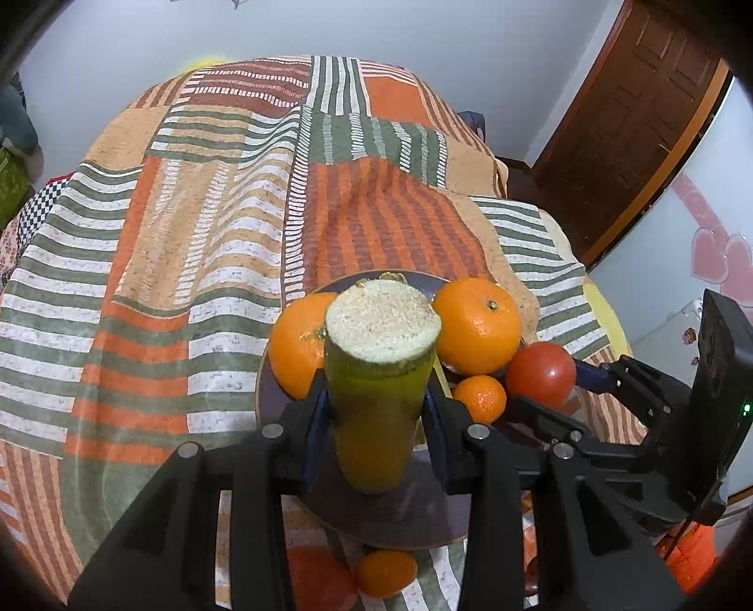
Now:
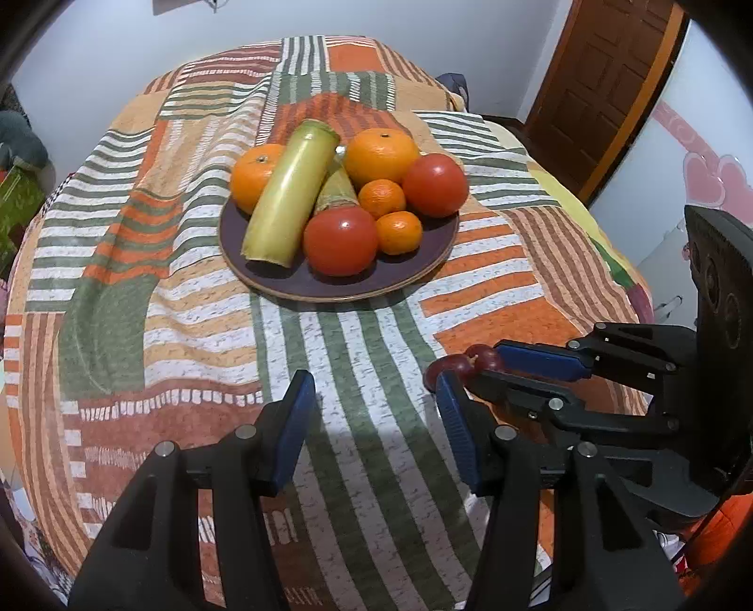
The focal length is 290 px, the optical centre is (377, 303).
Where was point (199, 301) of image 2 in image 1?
hidden
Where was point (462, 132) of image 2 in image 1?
[525, 238]
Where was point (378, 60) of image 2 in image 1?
[422, 106]
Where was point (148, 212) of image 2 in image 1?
[138, 338]
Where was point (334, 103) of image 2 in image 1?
[383, 174]
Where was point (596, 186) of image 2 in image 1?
[604, 249]
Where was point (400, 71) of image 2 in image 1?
[447, 125]
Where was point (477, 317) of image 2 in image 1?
hidden
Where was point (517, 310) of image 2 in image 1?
hidden
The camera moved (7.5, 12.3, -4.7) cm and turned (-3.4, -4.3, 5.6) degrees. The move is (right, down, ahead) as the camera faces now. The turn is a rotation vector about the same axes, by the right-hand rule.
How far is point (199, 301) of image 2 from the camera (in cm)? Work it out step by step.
In image 1: hidden, so can't triangulate
Depth ≈ 17.3 cm
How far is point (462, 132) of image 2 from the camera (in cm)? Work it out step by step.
In image 1: (525, 238)
Lens distortion: too large to triangulate
Depth ≈ 34.1 cm
